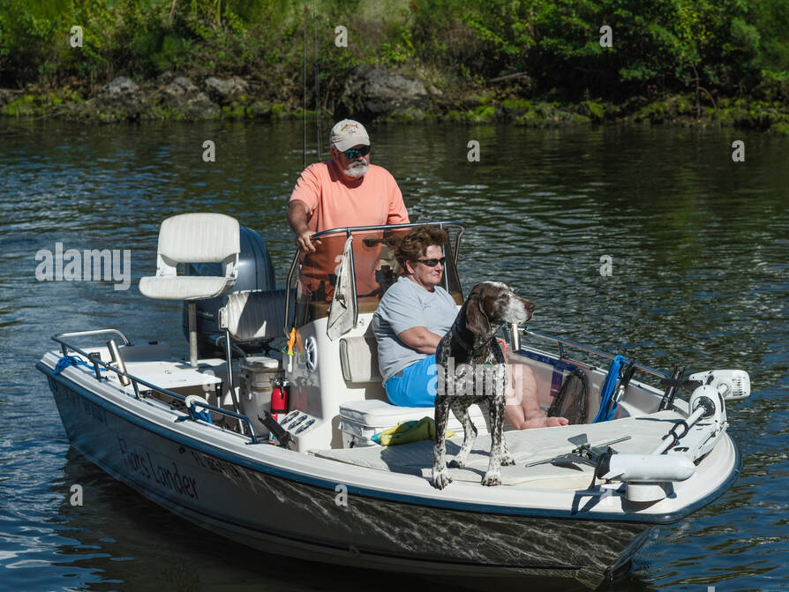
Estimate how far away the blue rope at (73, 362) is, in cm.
1107.0
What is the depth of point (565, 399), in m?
9.484
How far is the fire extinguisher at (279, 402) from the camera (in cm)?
939.1
